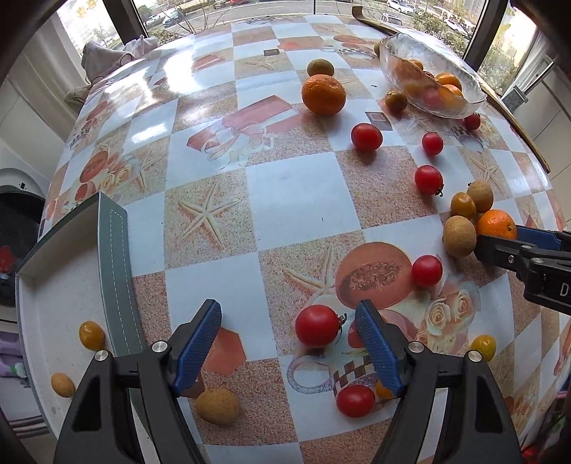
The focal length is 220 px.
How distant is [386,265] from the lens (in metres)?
0.126

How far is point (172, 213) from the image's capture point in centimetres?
14.2

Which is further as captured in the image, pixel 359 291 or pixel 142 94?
pixel 142 94

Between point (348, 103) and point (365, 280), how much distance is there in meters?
0.156

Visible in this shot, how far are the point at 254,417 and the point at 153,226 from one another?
5.82 inches

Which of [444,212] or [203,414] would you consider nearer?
[203,414]

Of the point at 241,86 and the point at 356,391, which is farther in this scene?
the point at 241,86

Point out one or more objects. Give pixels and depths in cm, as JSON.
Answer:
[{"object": "patterned table", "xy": [293, 200], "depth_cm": 14.0}, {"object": "red tomato", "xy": [317, 326], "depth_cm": 10.2}]

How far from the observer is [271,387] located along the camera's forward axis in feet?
0.356

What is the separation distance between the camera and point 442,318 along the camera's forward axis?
11.3 cm

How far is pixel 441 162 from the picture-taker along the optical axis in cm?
14.6

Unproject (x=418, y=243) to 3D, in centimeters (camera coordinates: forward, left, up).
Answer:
(12.8, -8.7, 0.0)

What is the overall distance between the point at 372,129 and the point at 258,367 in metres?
0.173

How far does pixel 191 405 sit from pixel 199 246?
0.108 m

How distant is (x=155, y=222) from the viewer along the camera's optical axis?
0.141 meters

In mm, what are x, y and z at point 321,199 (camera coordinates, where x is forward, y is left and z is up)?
(139, -22, 29)

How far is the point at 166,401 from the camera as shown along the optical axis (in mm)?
45

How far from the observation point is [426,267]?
0.357 ft
